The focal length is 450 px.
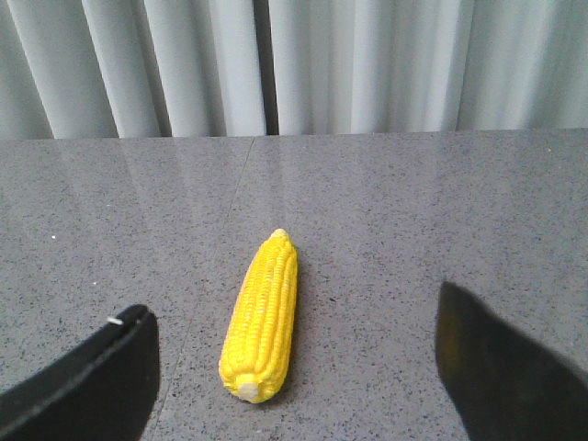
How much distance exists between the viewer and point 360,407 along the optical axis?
1.062 feet

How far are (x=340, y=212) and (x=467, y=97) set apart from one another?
322 millimetres

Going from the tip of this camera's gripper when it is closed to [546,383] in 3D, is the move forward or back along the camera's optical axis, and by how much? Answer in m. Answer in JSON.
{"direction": "back", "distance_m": 0.043}

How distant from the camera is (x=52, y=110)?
2.376 ft

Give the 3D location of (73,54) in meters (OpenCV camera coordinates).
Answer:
(-0.328, -0.235, 0.691)

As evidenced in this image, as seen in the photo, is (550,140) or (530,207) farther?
(550,140)

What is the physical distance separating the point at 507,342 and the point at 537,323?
0.339 metres

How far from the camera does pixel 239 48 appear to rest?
651 mm

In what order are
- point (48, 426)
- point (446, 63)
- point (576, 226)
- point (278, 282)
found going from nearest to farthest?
point (48, 426) < point (278, 282) < point (576, 226) < point (446, 63)

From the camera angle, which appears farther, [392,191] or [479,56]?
[479,56]

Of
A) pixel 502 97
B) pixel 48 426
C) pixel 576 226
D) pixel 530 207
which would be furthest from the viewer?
pixel 502 97

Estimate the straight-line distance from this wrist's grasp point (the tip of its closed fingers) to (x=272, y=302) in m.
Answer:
0.235

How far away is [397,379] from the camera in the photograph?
341 mm

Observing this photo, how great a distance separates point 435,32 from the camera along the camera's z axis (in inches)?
24.80

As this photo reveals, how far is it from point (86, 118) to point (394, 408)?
0.656 metres

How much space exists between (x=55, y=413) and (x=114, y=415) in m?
0.023

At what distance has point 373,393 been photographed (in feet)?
1.088

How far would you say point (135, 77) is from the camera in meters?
0.698

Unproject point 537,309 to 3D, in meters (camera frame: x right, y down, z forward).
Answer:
(0.211, 0.085, 0.391)

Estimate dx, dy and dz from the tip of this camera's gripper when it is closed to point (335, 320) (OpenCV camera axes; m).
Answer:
(0.036, 0.064, 0.276)

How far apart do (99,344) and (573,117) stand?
0.775m

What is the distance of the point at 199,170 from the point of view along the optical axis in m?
0.631

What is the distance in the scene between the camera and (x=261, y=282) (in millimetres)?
366

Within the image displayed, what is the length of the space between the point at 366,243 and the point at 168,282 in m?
0.204

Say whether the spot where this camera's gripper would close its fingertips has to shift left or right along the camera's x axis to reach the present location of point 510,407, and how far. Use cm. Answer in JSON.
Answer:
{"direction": "right", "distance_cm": 3.7}

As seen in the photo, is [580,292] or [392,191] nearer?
[580,292]

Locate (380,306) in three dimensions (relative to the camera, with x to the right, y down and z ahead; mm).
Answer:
(80, 86, 403)
